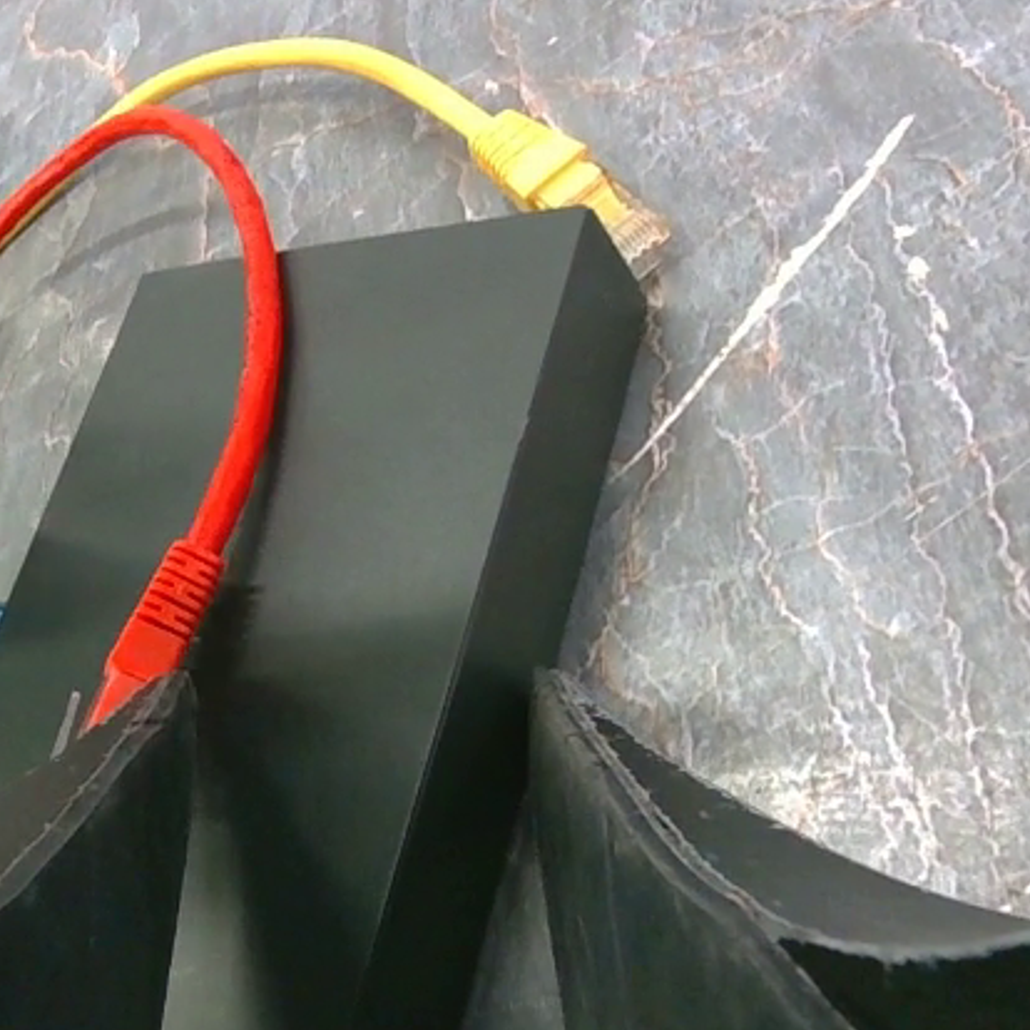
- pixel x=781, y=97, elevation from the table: 0.00 m
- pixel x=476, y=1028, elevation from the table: 0.00 m
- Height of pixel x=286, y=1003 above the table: 0.02 m
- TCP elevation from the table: 0.02 m
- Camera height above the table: 0.14 m
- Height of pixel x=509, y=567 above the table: 0.02 m
